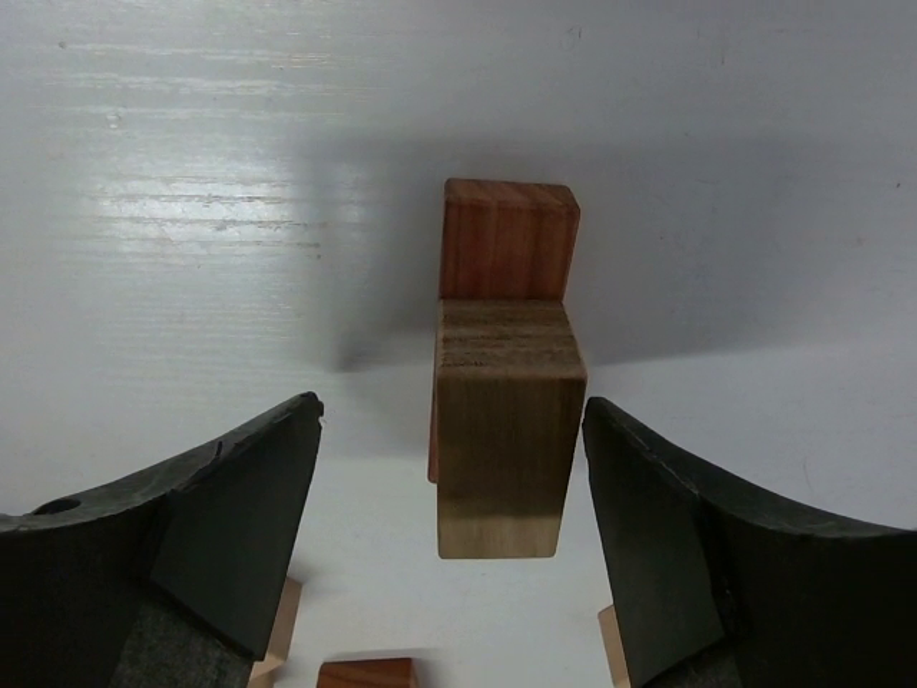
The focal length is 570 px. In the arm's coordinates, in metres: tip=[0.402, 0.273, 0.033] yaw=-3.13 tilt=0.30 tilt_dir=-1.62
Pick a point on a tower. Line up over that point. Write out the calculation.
Tower: pixel (502, 417)
Going straight down, the gripper lands at: (450, 410)
Offset right in the picture ≈ 0.011 m
Offset up in the picture ≈ 0.022 m
Picture right, in the arm's axes = (cos(yaw), sin(yaw)) = (cos(-3.13), sin(-3.13)) = (-1.000, -0.012)
Picture up, in the arm's axes = (-sin(yaw), cos(yaw)) = (0.012, -1.000)
Move = offset right · picture right + offset up · picture up = 0.011 · (-1.000, -0.012) + 0.022 · (0.012, -1.000) = (-0.011, -0.022) m
New position = tip + move = (0.402, 0.273) + (-0.011, -0.022) = (0.391, 0.251) m
Distance to move = √((-0.011)² + (-0.022)²) = 0.025 m
Already lined up (within 0.02 m)? 0.025 ≥ 0.02, so no
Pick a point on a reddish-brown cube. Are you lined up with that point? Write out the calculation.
Reddish-brown cube: pixel (509, 237)
Going straight down, the gripper lands at: (450, 410)
Offset right in the picture ≈ 0.014 m
Offset up in the picture ≈ 0.049 m
Picture right, in the arm's axes = (cos(yaw), sin(yaw)) = (cos(-3.13), sin(-3.13)) = (-1.000, -0.012)
Picture up, in the arm's axes = (-sin(yaw), cos(yaw)) = (0.012, -1.000)
Move = offset right · picture right + offset up · picture up = 0.014 · (-1.000, -0.012) + 0.049 · (0.012, -1.000) = (-0.013, -0.049) m
New position = tip + move = (0.402, 0.273) + (-0.013, -0.049) = (0.389, 0.224) m
Distance to move = √((-0.013)² + (-0.049)²) = 0.051 m
Lined up (within 0.02 m)? 0.051 ≥ 0.02, so no
